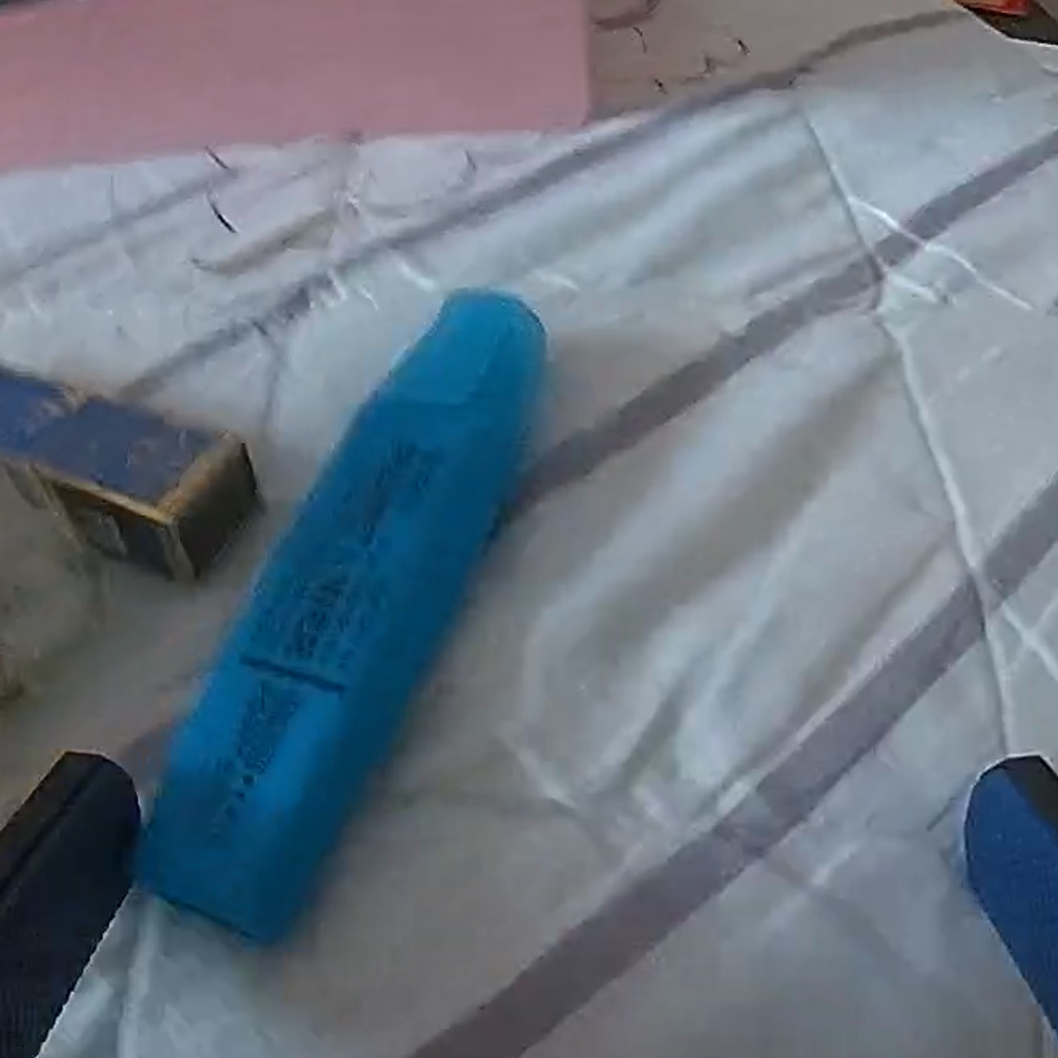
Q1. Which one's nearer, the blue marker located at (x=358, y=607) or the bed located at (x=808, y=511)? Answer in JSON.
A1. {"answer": "blue marker"}

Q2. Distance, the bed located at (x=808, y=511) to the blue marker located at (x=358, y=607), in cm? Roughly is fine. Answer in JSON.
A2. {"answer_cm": 6}

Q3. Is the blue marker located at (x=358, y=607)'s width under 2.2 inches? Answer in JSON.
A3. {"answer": true}

